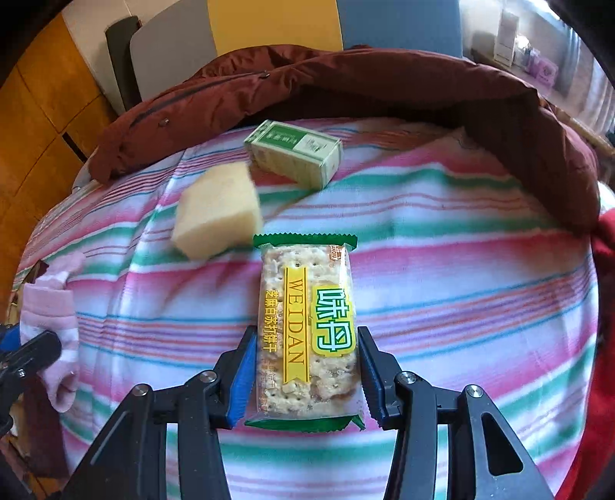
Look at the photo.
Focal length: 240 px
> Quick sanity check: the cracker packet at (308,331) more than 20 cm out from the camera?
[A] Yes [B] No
[B] No
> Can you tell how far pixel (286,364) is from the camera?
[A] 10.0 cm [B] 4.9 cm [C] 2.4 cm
[A] 10.0 cm
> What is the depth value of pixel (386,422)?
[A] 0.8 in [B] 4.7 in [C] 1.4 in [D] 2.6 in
[D] 2.6 in
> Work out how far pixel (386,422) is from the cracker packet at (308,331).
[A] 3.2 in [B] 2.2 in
[B] 2.2 in
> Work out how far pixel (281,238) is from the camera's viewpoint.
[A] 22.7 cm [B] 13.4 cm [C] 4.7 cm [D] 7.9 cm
[B] 13.4 cm
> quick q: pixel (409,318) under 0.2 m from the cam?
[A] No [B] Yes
[B] Yes
